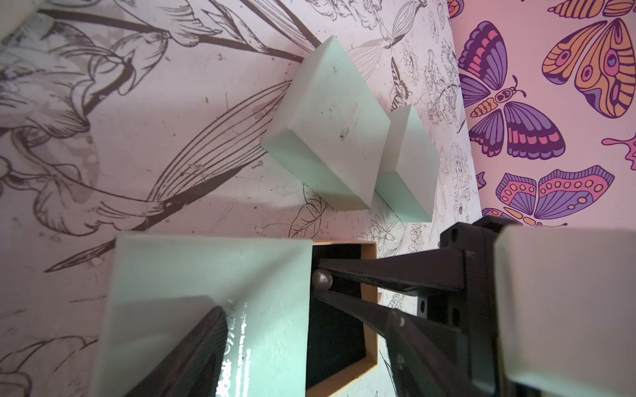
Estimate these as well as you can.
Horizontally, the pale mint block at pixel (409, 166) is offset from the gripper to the right.
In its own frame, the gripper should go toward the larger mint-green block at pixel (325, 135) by 1.2 cm right and 5.4 cm up.
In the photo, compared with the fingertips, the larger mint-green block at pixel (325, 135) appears higher.
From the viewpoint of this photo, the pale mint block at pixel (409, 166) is 22.9 cm away.
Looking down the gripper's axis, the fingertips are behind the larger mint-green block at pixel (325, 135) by 8.8 cm.
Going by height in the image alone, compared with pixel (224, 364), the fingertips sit higher.
